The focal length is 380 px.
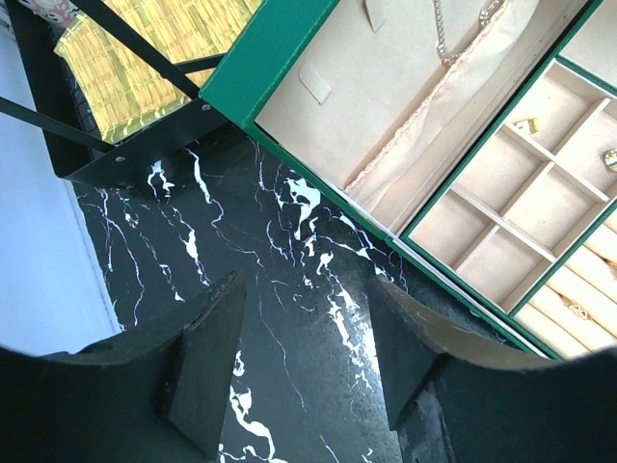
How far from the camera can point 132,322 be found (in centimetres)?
38.7

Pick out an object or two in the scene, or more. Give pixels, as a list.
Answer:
- thin chain [441,26]

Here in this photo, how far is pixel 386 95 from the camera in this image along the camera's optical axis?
0.673 ft

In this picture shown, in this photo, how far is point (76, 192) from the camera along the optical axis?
420 millimetres

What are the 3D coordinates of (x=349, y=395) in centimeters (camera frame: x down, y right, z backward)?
(14.0, 3.4, -32.5)

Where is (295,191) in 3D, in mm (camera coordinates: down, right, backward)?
(-41, -13, -352)

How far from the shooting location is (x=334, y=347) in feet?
1.09

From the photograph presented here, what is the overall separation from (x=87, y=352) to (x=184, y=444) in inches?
1.20

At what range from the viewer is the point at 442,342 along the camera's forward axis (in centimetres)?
8.1

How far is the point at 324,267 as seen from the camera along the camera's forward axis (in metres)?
0.34

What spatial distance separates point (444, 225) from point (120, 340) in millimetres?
239

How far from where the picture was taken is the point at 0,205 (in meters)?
0.37

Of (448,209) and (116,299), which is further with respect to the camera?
(116,299)

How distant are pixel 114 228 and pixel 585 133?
429 mm

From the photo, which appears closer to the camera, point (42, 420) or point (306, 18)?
point (42, 420)

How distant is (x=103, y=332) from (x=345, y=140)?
353mm

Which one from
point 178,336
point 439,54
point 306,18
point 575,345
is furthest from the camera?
point 575,345

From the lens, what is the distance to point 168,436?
7.3cm
